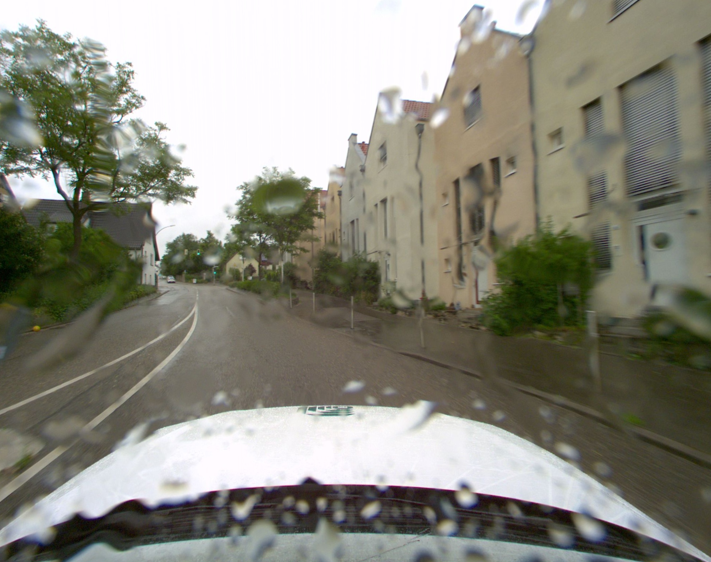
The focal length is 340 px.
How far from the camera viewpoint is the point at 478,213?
12365 millimetres

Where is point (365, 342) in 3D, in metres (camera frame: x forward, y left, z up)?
(7.96, -0.19, -1.39)

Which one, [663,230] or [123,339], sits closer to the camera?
[663,230]

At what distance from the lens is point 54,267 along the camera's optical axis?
48.6 ft

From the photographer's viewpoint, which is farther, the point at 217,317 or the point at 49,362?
the point at 217,317

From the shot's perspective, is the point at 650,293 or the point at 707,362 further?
the point at 650,293

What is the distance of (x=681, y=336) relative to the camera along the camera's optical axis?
5412mm

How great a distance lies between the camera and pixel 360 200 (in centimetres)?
2041

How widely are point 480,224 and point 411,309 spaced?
12.5 ft

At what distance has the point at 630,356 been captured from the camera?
20.0ft

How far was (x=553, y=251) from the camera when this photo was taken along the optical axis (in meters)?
8.14

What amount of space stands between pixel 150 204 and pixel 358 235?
12696 mm

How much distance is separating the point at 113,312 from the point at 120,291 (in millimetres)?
3955

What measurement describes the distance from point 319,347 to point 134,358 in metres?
3.82

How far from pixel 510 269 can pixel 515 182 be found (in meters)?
3.73

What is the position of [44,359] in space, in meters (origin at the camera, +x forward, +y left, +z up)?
(6.53, 6.47, -1.62)

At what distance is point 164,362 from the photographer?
639cm

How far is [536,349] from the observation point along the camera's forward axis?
8.09 meters

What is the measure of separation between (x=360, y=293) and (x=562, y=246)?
10.4 meters

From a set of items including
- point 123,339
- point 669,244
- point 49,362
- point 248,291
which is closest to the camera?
point 49,362

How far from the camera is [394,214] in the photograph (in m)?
16.2

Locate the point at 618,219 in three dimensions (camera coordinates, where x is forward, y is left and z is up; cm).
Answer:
(792, -553, 130)

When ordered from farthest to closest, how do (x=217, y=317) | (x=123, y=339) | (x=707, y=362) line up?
(x=217, y=317) → (x=123, y=339) → (x=707, y=362)
